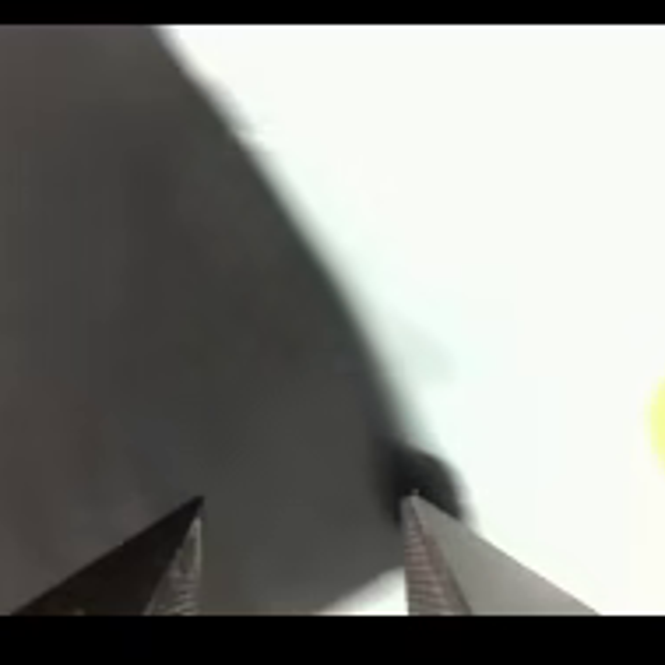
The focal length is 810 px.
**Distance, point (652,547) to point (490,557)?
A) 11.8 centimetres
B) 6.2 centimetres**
B

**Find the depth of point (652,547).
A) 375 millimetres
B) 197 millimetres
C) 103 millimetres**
B

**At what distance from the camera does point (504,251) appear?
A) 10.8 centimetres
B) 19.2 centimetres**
B

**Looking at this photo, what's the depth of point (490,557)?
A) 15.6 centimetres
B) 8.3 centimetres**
A

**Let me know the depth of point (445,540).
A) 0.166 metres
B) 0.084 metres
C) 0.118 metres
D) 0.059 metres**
A

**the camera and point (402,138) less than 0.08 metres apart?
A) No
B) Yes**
A

